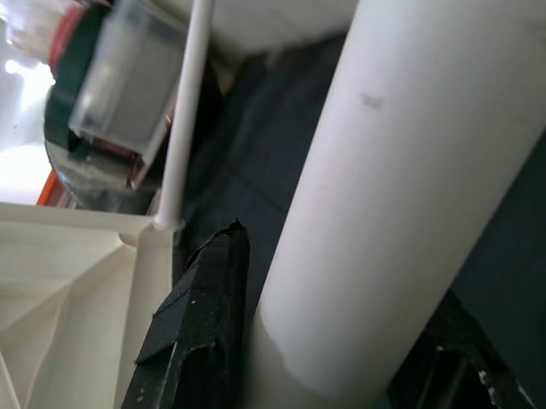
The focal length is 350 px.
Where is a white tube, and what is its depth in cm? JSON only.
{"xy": [432, 119], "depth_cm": 5.3}
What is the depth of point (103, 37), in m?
0.55
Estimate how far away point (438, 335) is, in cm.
6.2
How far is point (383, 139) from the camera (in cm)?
5.4
